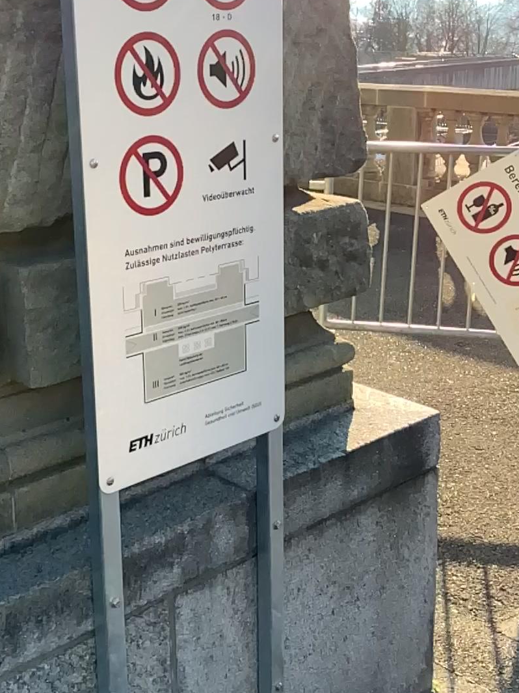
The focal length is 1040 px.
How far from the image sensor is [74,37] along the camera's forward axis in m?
1.47

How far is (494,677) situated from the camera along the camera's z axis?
106 inches

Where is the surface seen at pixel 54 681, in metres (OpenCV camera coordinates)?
(-0.35, 0.58, 1.85)

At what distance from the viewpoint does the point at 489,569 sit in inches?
128

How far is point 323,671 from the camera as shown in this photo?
232 cm

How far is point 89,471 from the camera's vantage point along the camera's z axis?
1731 mm

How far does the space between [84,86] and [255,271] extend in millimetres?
517

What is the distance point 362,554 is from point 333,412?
0.31 meters

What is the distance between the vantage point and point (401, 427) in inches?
93.1

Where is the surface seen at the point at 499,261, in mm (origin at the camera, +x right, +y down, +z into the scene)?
(1013, -358, 4395)

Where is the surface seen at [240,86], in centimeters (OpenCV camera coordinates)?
(-3, -45, 175)

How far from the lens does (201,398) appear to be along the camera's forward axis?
184cm

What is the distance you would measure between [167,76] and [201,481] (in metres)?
0.77

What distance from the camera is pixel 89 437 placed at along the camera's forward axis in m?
1.70

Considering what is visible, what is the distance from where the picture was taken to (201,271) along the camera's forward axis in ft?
5.79
